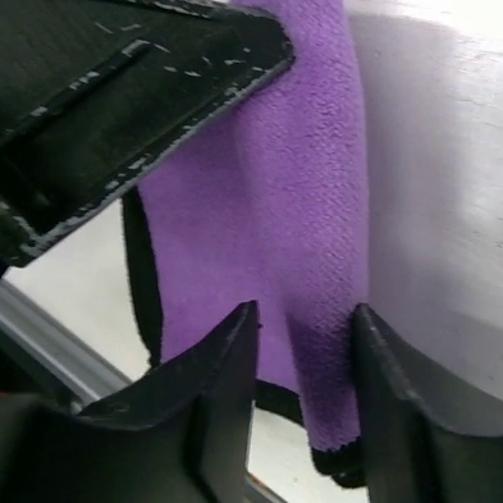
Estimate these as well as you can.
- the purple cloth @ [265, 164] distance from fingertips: 4.6cm
